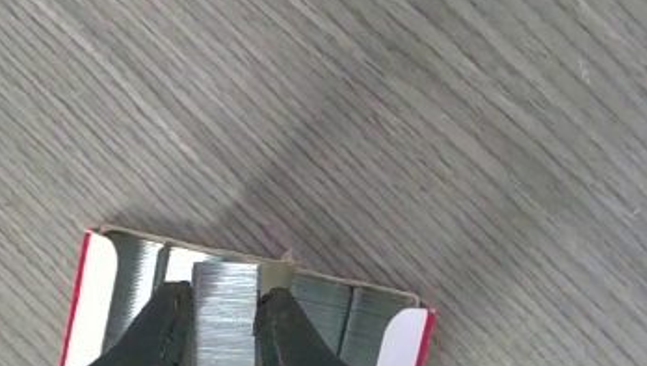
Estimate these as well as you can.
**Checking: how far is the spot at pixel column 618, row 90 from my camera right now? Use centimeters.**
16.4

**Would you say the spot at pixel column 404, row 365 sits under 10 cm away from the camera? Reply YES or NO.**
NO

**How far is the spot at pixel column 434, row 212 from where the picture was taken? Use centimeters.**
16.7

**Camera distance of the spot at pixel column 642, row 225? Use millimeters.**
166

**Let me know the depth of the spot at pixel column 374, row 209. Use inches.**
6.6

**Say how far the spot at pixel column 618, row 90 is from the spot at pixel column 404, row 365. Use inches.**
2.7

